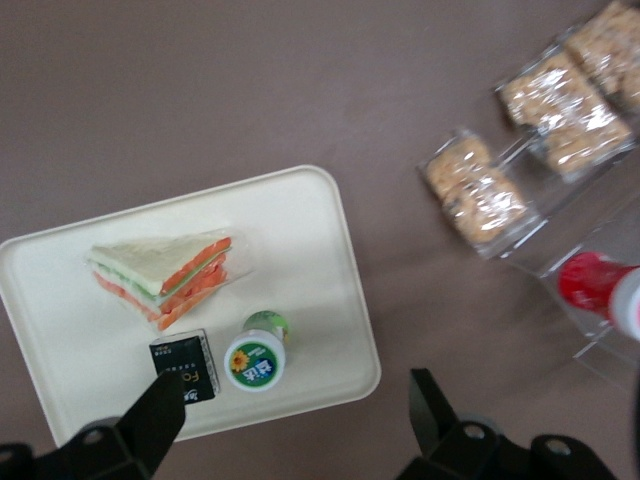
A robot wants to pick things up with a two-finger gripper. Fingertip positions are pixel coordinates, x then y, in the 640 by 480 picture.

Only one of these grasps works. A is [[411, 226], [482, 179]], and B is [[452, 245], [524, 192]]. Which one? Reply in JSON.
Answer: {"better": "B", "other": "finger_hits_object"}

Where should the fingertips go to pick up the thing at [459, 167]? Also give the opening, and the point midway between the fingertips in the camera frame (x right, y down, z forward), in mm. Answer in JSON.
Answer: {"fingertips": [[435, 217], [510, 171]], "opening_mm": 87, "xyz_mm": [149, -46, 386]}

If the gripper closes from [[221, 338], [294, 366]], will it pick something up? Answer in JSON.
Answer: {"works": true}

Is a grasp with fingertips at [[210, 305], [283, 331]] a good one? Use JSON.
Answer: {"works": false, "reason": "finger_hits_object"}

